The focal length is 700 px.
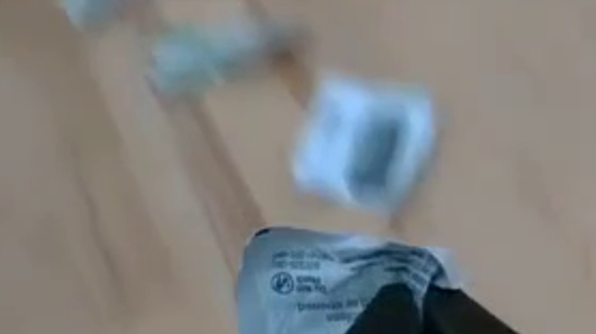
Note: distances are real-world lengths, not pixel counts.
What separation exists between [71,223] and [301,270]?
25.0 centimetres

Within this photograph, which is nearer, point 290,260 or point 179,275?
point 290,260

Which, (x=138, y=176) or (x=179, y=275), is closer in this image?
(x=179, y=275)

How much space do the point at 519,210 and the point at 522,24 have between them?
83mm

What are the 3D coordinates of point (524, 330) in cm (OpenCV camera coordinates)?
(8.1, 5.9, 24.1)

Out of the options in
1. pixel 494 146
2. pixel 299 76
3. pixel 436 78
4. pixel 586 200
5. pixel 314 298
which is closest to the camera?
pixel 314 298

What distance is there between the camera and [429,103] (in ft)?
0.950

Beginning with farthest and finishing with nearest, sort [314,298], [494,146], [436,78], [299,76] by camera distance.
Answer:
[299,76], [436,78], [494,146], [314,298]

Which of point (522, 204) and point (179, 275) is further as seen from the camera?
point (179, 275)

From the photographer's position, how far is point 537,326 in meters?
0.240

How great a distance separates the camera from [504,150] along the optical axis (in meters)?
0.270

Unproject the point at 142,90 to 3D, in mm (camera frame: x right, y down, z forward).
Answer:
(-77, -38, 354)

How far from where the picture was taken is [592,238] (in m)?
0.244

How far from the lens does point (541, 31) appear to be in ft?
0.931

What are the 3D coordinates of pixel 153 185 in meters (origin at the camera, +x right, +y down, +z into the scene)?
(-0.067, 0.009, 0.329)

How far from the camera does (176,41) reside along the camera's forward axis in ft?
1.168

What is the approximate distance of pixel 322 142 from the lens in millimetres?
298

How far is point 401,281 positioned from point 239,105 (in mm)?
232

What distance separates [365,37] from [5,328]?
0.706 feet

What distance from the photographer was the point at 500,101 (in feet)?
0.914

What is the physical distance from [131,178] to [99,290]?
0.054 metres

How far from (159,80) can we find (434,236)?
16.4 centimetres

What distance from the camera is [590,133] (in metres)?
0.259
